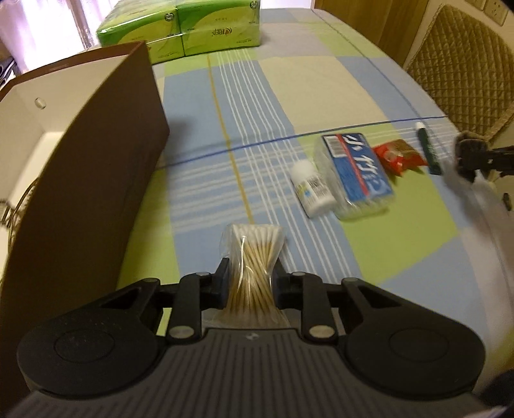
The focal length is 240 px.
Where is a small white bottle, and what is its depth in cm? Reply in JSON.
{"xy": [310, 188], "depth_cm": 19.4}
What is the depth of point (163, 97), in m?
0.282
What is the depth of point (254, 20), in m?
0.299
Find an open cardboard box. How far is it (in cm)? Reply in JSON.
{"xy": [84, 179], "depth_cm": 12.2}
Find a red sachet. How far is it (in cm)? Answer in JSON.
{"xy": [398, 156], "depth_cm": 21.3}
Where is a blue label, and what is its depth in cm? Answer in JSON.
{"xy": [357, 175], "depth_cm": 19.5}
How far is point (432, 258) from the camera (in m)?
0.189
